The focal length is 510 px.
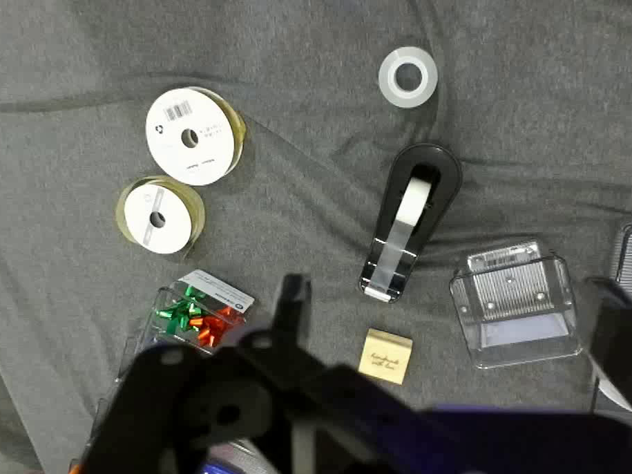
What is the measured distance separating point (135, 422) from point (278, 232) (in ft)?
1.598

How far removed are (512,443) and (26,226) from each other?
0.716 m

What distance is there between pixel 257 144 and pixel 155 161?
115 mm

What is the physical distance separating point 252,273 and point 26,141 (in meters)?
0.309

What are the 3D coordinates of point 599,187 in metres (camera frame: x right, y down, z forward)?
(0.268, -0.047, 0.462)

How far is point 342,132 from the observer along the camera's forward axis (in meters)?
0.512

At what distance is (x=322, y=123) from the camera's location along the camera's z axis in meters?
0.515

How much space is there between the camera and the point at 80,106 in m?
0.589

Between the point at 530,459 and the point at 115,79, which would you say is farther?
the point at 115,79

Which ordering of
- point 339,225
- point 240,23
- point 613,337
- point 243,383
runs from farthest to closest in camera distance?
point 339,225 → point 240,23 → point 613,337 → point 243,383

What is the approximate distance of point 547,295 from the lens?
0.509 m

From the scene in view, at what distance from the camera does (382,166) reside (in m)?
0.514

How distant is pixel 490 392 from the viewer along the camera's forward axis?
574 millimetres

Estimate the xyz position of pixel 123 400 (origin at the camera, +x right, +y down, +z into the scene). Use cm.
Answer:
(-3.5, 3.0, 9.7)

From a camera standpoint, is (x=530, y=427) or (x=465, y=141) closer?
(x=530, y=427)

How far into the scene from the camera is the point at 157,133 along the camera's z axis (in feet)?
1.814

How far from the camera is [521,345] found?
0.499 meters

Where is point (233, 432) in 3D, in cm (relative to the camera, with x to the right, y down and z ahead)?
(-1.8, 4.4, 11.6)

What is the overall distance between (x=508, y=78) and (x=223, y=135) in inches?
11.20

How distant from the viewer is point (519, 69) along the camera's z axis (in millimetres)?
445

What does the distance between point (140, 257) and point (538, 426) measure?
2.006ft

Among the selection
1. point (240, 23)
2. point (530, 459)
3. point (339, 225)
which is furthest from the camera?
point (339, 225)

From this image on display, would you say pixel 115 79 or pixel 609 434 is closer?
pixel 609 434
